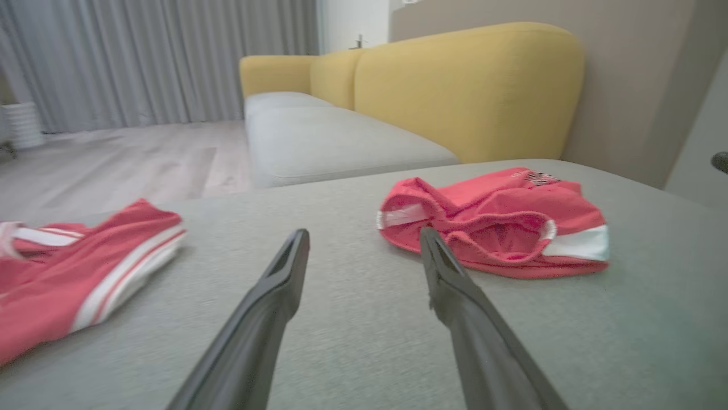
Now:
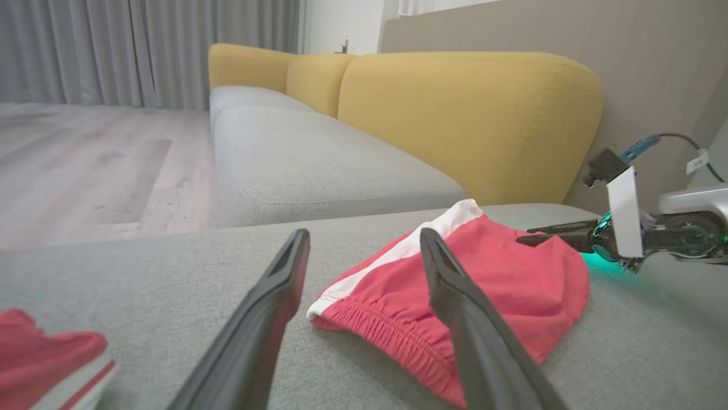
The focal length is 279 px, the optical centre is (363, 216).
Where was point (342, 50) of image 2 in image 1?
[357, 45]
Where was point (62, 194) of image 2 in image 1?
[136, 198]
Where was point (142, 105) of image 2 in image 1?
[189, 120]
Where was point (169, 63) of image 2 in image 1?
[208, 80]
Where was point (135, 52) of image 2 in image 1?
[179, 74]
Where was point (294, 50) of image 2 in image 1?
[316, 51]
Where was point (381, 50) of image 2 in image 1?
[391, 39]
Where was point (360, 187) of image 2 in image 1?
[357, 160]
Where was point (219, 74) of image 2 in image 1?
[251, 85]
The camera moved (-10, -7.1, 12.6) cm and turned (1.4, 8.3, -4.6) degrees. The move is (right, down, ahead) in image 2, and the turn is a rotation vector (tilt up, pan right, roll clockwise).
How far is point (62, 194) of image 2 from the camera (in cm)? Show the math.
Same point in image 1: (136, 198)
Lens distortion: too large to triangulate
Depth by eye ≈ 104.8 cm
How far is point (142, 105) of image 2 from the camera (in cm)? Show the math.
Same point in image 1: (189, 120)
Lens distortion: too large to triangulate
Depth by eye ≈ 278.4 cm
